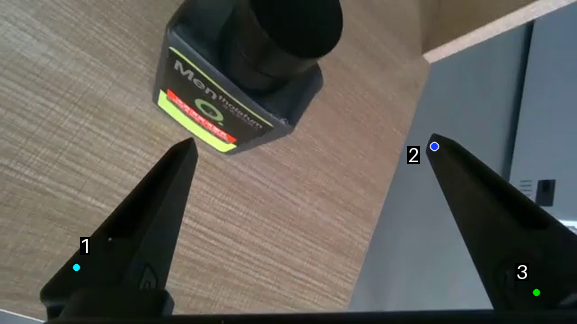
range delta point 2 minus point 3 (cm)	4.6
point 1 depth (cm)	6.8
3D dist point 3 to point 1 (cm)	11.1
